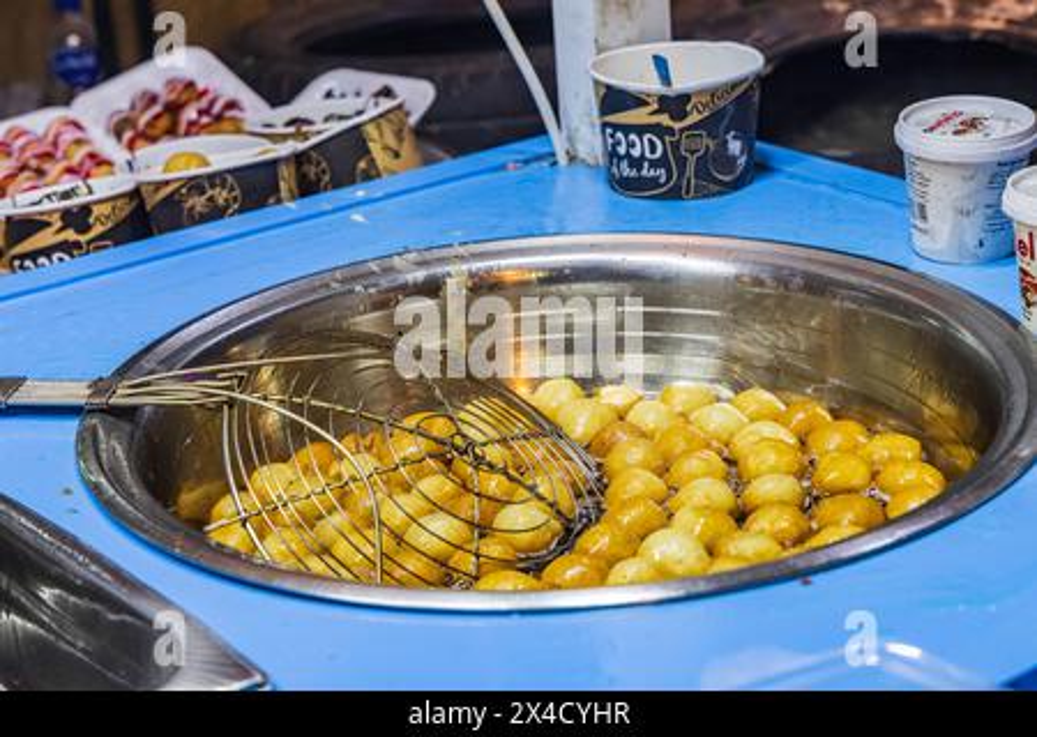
Width of the dark blue paper cup near (678, 118) please. Round it. Spell it out.
Answer: Eleven centimetres
depth from camera for the paper cup near (342, 141)
Round it. Spell it out.
Answer: One hundred seventy-nine centimetres
In the real world, how long is the paper cup near (342, 141)? Round it. Spell it out.
Answer: Thirteen centimetres
How far does the paper cup near (342, 141) sit from the plastic container near (155, 84)? Round it. Spell it out.
Answer: Thirty-three centimetres
